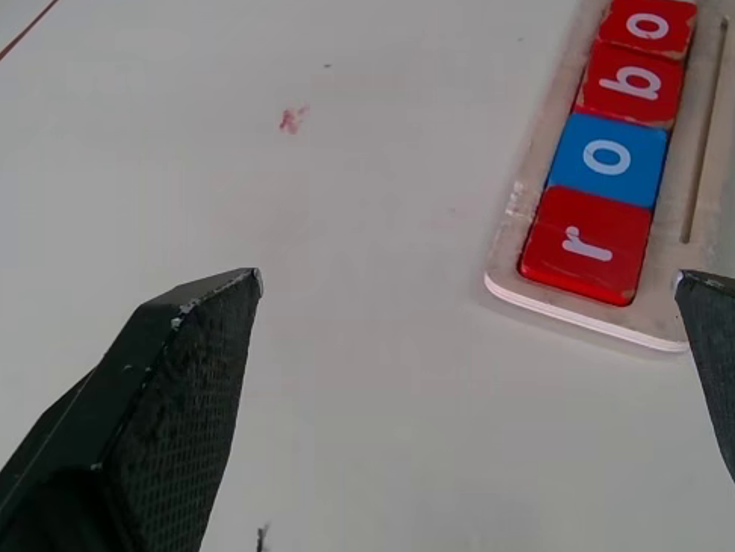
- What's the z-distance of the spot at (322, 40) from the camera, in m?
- 0.221 m
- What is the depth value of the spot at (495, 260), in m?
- 0.169 m
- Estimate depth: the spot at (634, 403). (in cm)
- 15.0 cm
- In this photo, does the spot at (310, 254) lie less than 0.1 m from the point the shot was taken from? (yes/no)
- no
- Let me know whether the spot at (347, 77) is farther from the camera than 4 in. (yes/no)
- yes
